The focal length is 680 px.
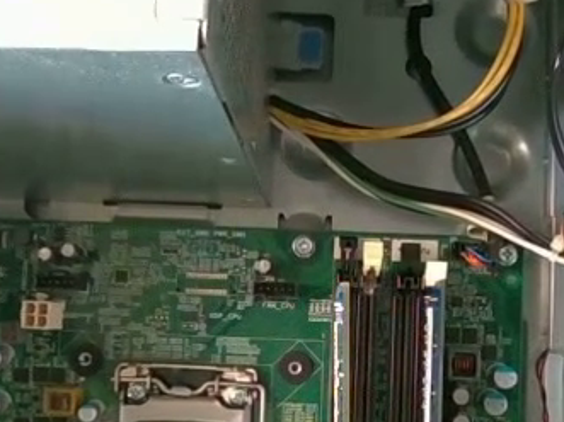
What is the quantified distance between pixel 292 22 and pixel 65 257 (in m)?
0.123

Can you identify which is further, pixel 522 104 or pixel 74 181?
pixel 522 104

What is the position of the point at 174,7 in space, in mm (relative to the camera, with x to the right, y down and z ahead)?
(-16, -31, 107)

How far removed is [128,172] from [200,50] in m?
0.103

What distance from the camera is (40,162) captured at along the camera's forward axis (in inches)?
7.67

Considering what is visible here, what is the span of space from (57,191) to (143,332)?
5.8 centimetres

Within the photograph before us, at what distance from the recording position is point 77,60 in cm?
11.3

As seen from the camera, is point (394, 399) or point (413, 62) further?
point (413, 62)

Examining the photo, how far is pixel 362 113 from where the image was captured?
0.261 meters

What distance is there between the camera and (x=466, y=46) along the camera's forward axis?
0.866 ft

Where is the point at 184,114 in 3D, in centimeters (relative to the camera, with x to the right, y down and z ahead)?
(-2.0, -1.9, 14.1)

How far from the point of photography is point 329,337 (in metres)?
0.238

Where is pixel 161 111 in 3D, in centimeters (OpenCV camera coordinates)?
(-2.4, -2.0, 14.0)

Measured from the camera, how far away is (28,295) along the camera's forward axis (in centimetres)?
24.5

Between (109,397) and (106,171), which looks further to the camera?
(109,397)

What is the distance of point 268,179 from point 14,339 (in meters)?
0.108

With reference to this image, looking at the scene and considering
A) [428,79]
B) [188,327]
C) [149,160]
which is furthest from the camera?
[428,79]

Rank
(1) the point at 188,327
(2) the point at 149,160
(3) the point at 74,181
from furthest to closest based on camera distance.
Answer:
1. (1) the point at 188,327
2. (3) the point at 74,181
3. (2) the point at 149,160

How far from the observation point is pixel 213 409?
23.2 centimetres

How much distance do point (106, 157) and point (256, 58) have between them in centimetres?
4.9

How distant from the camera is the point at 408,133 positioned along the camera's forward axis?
0.697 feet

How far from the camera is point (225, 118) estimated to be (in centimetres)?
14.2

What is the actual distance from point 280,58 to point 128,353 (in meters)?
0.123
